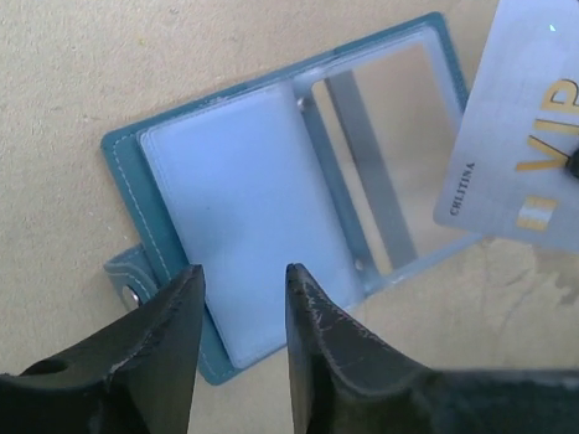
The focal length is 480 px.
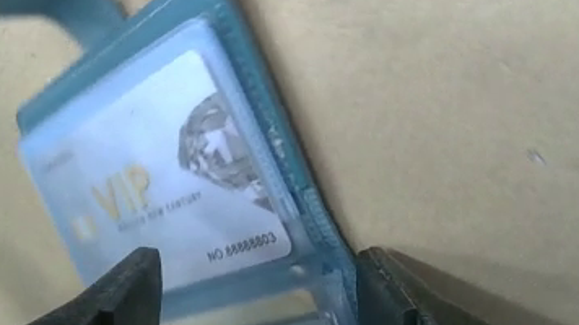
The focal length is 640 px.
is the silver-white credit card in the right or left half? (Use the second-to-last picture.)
Right

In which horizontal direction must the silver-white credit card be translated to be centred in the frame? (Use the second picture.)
Right

